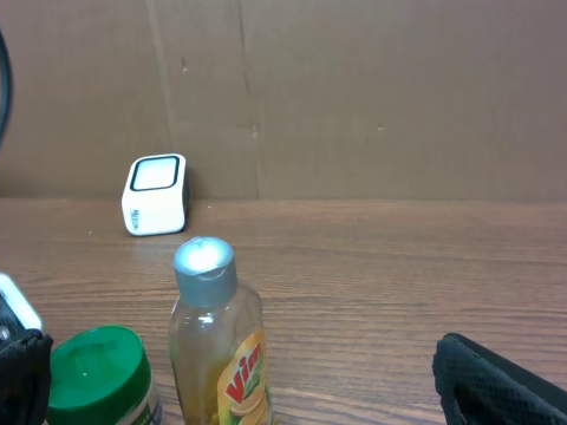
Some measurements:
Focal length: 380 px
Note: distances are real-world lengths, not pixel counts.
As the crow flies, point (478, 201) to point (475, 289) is 22.8 centimetres.
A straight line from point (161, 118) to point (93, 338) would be 45.8 centimetres long.
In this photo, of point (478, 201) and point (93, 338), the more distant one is point (478, 201).
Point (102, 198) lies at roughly 70.8 centimetres from the camera.
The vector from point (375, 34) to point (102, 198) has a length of 54.8 centimetres.
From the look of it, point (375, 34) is 52.4 centimetres from the camera.
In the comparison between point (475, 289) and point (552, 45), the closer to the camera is point (475, 289).
